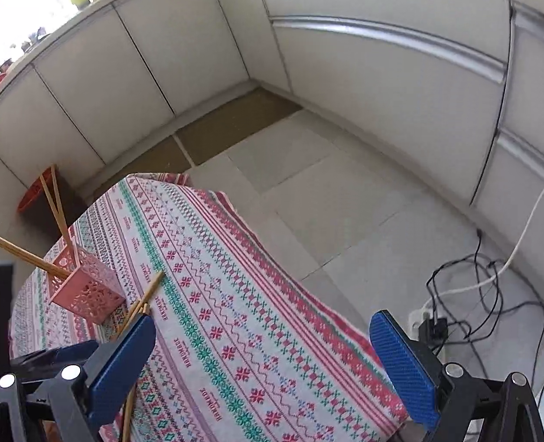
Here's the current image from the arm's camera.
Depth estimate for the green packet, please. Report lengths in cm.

This photo doesn't show any green packet.

how far away is point (x=445, y=296) from point (x=232, y=75)
Report lengths in cm.

It's about 121.8 centimeters.

Kindly provide the distance between point (x=213, y=74) and the holder at (x=88, y=293). Report lengths in cm.

Best guess: 111.5 centimeters.

